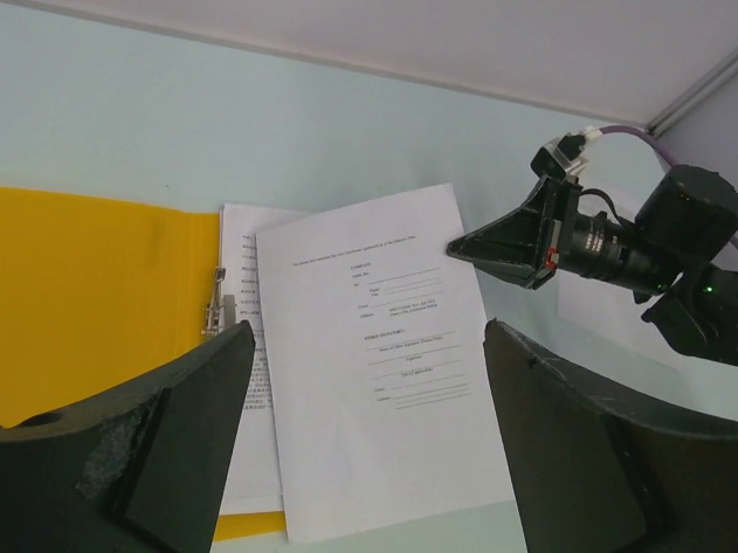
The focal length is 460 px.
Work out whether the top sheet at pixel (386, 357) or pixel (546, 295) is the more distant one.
pixel (546, 295)
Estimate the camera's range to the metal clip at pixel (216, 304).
44.6 cm
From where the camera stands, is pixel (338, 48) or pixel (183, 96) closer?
pixel (183, 96)
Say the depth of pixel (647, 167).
83.3 cm
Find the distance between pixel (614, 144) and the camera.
83.3 cm
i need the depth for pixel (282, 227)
49.6 cm
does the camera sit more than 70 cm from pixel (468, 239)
nope
